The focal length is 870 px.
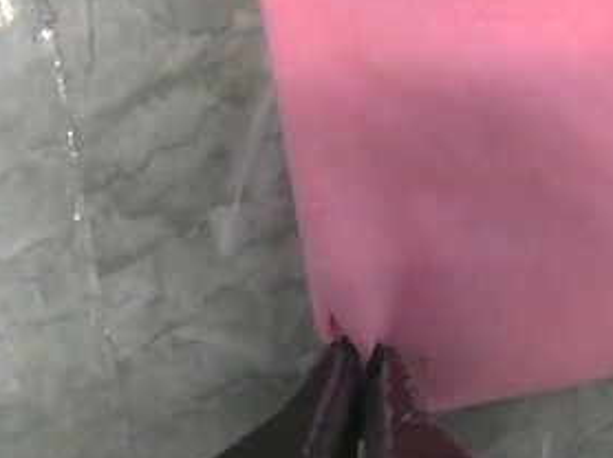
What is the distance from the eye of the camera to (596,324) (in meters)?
0.153

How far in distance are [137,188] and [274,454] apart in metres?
0.061

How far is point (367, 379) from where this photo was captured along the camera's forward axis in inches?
5.12

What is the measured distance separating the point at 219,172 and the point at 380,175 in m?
0.027

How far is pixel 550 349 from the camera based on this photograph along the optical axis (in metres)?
0.154

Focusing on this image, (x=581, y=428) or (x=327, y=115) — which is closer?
(x=327, y=115)

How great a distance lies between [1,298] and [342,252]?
2.16 inches

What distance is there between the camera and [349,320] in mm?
150

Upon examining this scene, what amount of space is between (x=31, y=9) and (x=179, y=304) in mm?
51

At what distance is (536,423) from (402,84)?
7.1 cm

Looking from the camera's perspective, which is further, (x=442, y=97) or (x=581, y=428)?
(x=581, y=428)

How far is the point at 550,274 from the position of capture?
0.151 metres

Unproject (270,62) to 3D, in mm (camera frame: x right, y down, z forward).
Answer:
(-6, -27, 144)

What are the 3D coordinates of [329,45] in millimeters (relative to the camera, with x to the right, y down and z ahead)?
(4, -30, 141)

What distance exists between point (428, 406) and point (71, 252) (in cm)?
6.7

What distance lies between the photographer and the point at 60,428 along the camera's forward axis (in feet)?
0.474

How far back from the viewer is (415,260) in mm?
148

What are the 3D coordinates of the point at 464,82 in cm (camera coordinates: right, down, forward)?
(2.7, -2.5, 14.4)

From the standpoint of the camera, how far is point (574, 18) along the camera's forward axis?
14.5cm

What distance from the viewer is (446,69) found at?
0.144m
